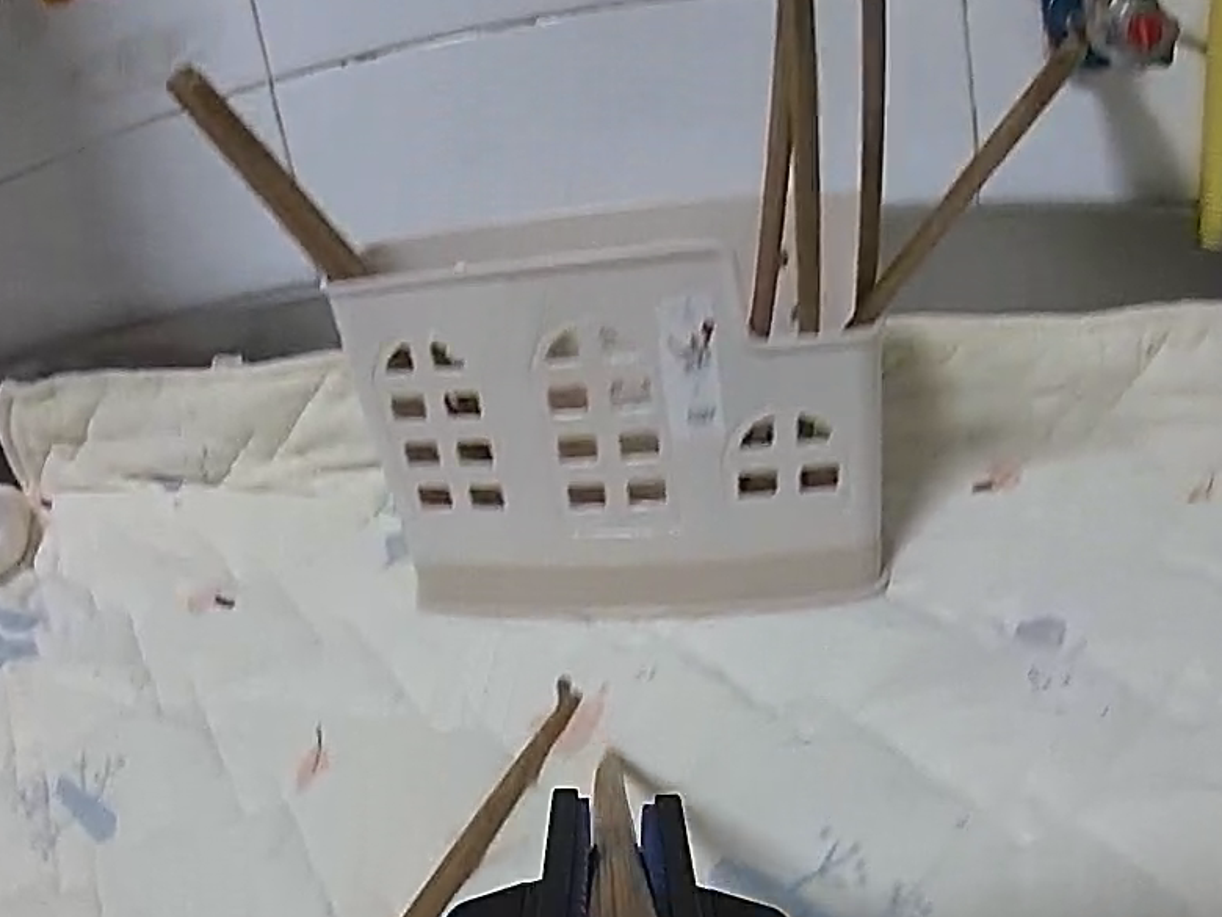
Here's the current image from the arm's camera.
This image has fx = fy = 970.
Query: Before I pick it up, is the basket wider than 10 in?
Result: no
